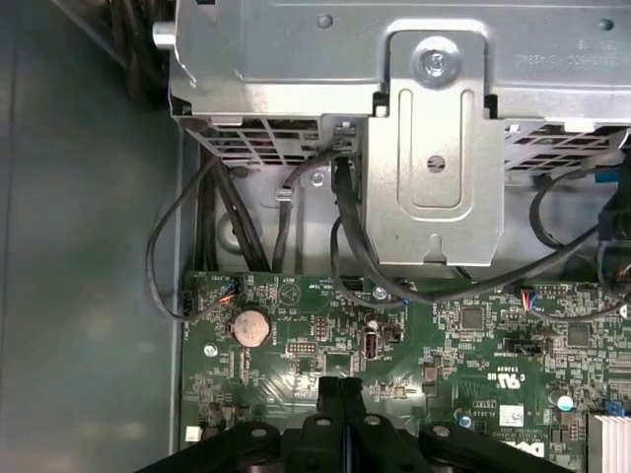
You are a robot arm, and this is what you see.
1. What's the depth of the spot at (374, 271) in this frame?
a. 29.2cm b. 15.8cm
b
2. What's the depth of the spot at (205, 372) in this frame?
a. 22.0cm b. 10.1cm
a
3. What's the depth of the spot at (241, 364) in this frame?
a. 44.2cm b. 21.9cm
b
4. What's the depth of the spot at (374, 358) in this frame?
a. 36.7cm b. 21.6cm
b
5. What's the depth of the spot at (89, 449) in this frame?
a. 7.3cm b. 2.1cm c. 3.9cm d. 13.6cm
d
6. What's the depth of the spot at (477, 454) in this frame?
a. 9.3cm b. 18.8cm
a
